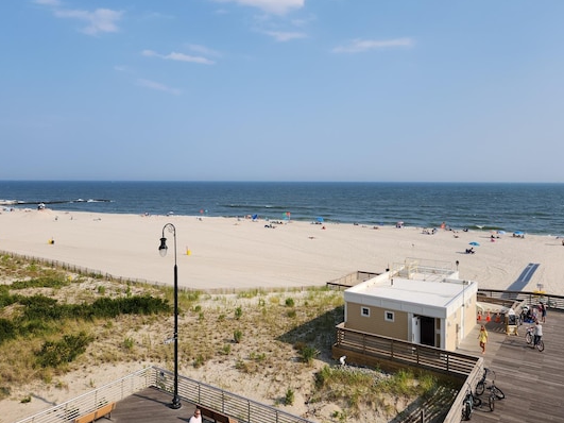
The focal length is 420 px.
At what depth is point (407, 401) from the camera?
14.5 m

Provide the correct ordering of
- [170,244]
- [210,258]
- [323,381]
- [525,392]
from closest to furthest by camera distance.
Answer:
[525,392]
[323,381]
[210,258]
[170,244]

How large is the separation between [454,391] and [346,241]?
44.5 meters

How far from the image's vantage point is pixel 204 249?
51.6m

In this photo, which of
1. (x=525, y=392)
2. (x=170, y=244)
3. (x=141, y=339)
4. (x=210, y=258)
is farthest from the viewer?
(x=170, y=244)

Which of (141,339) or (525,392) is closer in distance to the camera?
(525,392)

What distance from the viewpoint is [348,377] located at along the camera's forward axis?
52.5 feet

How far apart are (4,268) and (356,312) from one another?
3001cm

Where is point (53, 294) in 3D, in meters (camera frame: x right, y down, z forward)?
(-14.48, 5.29, 27.01)

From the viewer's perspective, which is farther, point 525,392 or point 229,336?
point 229,336

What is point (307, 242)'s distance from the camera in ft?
189

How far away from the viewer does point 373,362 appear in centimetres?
1662

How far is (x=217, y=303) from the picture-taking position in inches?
1026

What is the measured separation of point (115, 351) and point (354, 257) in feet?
105

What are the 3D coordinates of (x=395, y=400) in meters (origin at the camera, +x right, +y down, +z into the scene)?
(3.87, 6.42, 14.63)

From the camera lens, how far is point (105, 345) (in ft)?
63.6

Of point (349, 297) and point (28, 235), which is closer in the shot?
point (349, 297)

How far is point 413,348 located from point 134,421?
9.93 meters

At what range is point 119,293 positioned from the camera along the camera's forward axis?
27659 millimetres

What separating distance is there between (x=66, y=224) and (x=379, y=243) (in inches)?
2111

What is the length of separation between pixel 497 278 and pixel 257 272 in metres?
21.1

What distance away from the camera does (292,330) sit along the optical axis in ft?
70.1

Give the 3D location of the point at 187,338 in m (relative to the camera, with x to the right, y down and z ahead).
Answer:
(-4.51, 6.06, 20.39)
